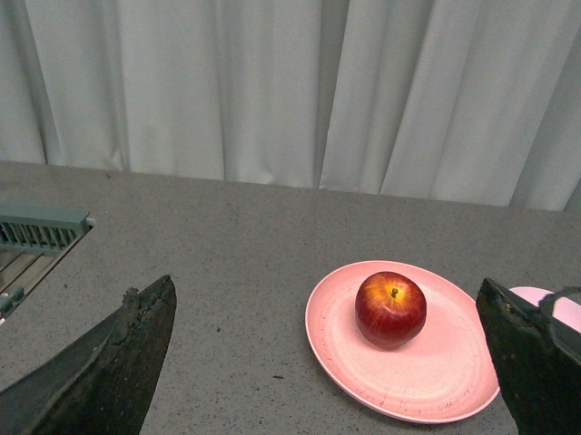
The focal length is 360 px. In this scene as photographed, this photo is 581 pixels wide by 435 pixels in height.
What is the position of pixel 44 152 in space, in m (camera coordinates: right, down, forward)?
(-0.539, -0.155, 0.787)

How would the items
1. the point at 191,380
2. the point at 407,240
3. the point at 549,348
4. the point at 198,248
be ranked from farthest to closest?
the point at 407,240
the point at 198,248
the point at 191,380
the point at 549,348

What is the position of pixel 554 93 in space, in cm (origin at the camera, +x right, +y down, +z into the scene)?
(46.7, -22.9, 63.4)

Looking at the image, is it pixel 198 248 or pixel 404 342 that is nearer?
pixel 404 342

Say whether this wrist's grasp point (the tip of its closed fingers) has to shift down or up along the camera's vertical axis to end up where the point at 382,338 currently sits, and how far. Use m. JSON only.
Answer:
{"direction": "down", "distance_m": 0.107}

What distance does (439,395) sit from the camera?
0.38 m

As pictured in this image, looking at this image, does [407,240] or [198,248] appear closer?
[198,248]

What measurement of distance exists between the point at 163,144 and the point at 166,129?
35mm

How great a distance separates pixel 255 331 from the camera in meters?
0.44

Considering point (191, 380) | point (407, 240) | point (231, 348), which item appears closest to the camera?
point (191, 380)

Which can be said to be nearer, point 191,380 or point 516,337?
point 516,337

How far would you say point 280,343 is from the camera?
42.6 cm

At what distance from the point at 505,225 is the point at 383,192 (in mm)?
234

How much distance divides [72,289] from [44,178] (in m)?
0.38

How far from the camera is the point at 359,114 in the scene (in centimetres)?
65.3

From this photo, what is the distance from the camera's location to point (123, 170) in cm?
78.5

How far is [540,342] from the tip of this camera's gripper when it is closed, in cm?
5.0

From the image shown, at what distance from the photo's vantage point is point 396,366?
1.317 ft

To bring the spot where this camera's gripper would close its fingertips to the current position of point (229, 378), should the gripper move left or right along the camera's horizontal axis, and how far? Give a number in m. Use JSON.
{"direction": "left", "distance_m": 0.075}

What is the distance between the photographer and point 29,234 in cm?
64.4

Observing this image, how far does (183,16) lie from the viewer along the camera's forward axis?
0.60m

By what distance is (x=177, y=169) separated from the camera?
763 mm

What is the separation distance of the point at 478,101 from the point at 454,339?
42.8cm

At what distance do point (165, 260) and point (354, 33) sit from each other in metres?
0.46

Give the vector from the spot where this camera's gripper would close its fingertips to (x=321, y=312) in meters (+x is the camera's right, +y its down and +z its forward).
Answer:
(0.029, 0.093, 0.349)

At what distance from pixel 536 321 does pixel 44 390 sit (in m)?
0.10

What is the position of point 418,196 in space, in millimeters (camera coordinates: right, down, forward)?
(265, -55, 745)
